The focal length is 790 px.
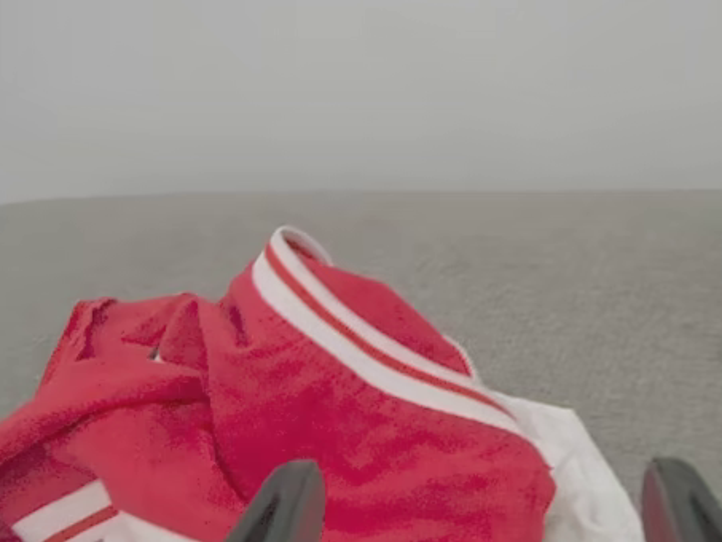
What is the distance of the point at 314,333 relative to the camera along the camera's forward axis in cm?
23.8

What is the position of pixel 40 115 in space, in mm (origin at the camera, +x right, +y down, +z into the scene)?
(-296, -143, 799)

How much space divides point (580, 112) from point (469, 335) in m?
0.304

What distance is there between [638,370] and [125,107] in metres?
0.583

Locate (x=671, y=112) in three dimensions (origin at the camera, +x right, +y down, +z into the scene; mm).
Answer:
(220, -112, 550)

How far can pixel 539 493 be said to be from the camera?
21.0 centimetres

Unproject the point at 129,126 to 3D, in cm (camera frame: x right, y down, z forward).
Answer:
(-20.5, -12.8, 76.2)

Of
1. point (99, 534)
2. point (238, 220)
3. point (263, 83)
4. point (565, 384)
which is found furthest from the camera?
point (263, 83)

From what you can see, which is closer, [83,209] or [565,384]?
[565,384]

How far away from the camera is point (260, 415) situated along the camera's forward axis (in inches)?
9.12

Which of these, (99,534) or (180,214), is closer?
(99,534)

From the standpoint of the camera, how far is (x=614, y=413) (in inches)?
10.85

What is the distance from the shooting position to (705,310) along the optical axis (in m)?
0.315

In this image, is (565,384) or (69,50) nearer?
(565,384)

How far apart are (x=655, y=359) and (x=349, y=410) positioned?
0.135 metres

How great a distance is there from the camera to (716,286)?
1.076ft

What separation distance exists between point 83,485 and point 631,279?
0.237 m

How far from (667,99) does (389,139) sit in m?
0.219

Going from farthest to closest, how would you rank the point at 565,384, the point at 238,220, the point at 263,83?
1. the point at 263,83
2. the point at 238,220
3. the point at 565,384

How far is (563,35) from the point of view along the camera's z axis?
55.6 cm

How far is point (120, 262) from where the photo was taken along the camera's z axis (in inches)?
19.87

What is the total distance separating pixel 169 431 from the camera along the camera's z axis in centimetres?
24.0
